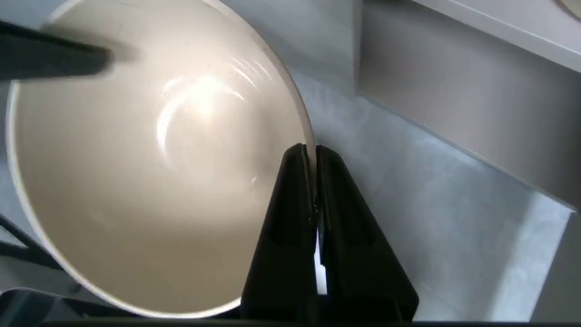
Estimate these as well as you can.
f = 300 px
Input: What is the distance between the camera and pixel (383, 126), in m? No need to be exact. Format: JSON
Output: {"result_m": 0.65}
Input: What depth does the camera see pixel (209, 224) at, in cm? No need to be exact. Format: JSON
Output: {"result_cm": 17}
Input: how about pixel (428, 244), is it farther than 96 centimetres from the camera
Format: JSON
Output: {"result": false}
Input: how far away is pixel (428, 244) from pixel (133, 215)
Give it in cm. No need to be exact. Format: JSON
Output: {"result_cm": 59}
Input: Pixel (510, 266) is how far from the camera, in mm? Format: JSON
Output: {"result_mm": 560}
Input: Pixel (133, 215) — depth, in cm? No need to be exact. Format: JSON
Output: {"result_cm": 17}
